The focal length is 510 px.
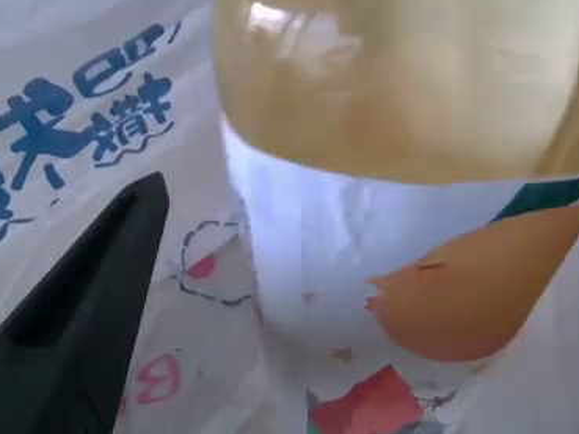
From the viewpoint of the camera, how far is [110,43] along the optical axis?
0.446 ft

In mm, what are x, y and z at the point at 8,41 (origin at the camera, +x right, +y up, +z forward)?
(-63, 39, 117)

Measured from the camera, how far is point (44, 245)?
6.02 inches

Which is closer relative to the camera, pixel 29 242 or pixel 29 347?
pixel 29 347

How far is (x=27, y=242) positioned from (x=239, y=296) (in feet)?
0.25

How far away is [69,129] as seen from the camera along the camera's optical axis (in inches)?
5.47

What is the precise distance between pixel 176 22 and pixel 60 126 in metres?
0.04

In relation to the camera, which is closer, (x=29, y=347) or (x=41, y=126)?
(x=29, y=347)

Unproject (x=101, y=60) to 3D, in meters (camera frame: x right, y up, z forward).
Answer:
(-0.049, 0.041, 0.136)

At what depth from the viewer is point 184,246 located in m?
0.19

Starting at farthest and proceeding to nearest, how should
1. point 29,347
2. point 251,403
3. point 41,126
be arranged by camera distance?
point 251,403, point 41,126, point 29,347

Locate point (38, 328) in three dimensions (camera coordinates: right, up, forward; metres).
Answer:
(-0.036, -0.016, 0.076)

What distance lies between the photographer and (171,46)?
15.0 cm

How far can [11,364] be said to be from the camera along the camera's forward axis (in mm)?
70

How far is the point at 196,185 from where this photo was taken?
0.18m

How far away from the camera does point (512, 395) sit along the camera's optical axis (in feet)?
0.44

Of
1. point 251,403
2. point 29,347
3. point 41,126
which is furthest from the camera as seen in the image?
point 251,403

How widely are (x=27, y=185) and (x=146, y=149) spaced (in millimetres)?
35

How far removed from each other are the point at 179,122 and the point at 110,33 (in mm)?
37

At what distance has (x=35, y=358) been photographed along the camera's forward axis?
71 mm

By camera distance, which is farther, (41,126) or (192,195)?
(192,195)

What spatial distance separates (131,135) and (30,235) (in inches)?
1.56

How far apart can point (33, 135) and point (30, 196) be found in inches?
0.69
